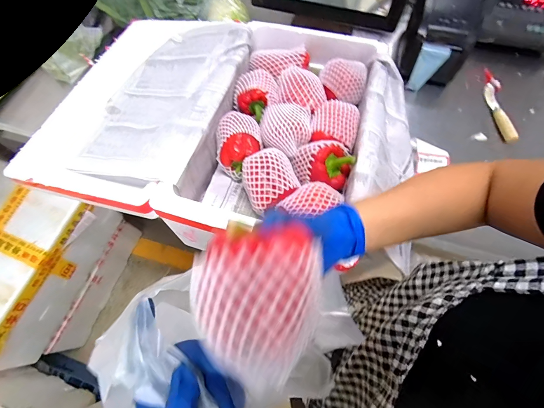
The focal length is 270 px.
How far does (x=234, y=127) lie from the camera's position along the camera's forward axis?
18.16 inches

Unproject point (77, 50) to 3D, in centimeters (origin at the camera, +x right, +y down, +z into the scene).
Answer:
(-54.7, -43.1, 74.1)

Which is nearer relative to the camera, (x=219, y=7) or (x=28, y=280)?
(x=219, y=7)

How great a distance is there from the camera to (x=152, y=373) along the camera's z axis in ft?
0.64

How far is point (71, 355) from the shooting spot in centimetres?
118.2

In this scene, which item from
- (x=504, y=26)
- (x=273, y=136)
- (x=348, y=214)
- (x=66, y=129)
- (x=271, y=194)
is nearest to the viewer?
(x=348, y=214)

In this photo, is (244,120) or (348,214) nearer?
(348,214)

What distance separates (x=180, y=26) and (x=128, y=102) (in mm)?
247

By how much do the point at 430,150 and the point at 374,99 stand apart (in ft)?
0.86

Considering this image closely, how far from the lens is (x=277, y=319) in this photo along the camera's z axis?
181mm

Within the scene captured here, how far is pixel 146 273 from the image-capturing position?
1.39 metres

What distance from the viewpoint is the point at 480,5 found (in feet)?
2.29

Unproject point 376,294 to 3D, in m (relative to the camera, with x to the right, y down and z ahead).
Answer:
(0.186, 0.160, 0.491)

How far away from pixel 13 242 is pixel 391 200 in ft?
3.72

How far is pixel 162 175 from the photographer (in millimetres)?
396

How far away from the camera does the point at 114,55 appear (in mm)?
587

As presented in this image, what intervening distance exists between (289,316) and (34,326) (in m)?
1.16

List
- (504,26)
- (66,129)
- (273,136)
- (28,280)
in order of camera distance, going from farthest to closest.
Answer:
(28,280)
(504,26)
(66,129)
(273,136)

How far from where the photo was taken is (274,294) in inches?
7.10

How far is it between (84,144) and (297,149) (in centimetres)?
40.3

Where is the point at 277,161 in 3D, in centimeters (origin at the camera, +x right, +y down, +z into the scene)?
(0.9, -6.7, 42.9)

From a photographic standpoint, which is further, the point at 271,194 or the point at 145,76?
the point at 145,76

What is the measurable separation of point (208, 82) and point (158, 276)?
121.1 centimetres
